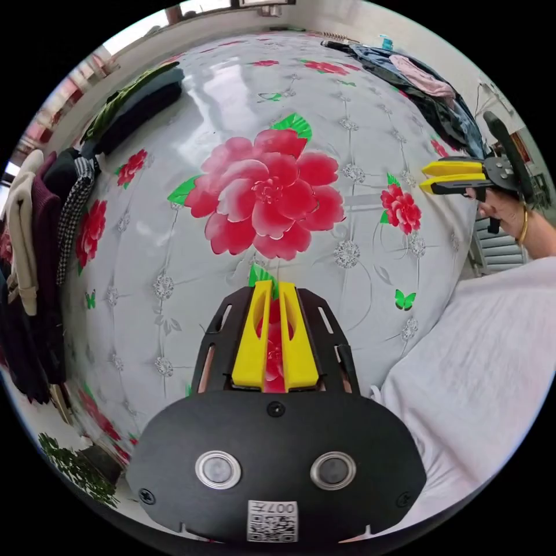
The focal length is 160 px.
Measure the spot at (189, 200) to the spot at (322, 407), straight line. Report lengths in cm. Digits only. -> 22.8
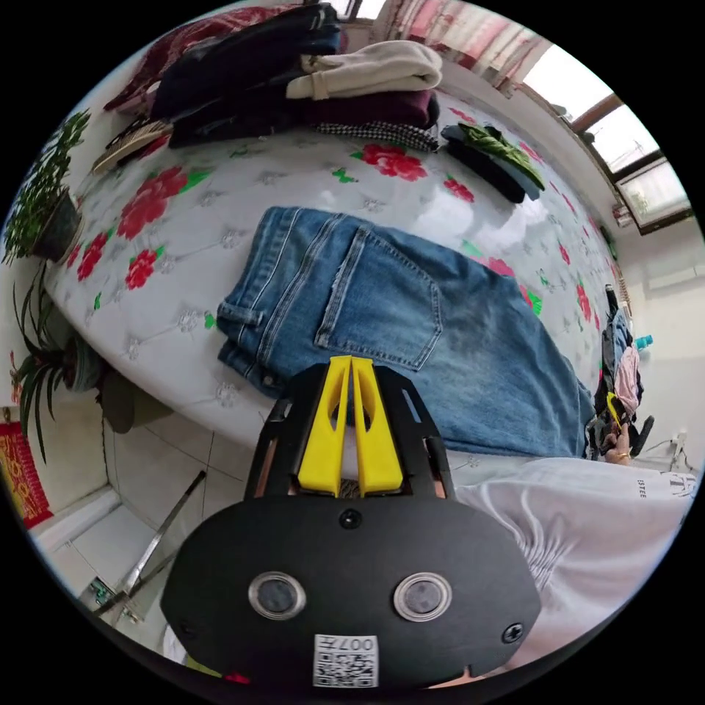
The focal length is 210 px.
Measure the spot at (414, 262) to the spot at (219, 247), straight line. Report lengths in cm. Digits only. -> 26.8
